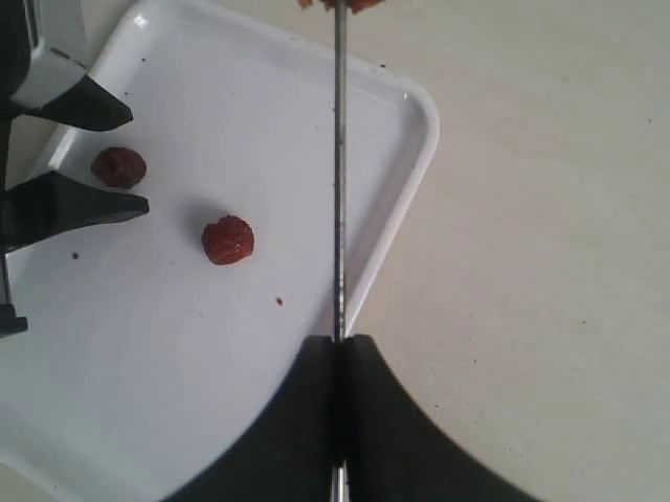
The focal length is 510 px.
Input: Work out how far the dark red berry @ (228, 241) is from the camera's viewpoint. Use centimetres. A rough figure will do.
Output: 25 cm
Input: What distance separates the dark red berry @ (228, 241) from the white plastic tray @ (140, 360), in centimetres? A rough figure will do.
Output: 8 cm
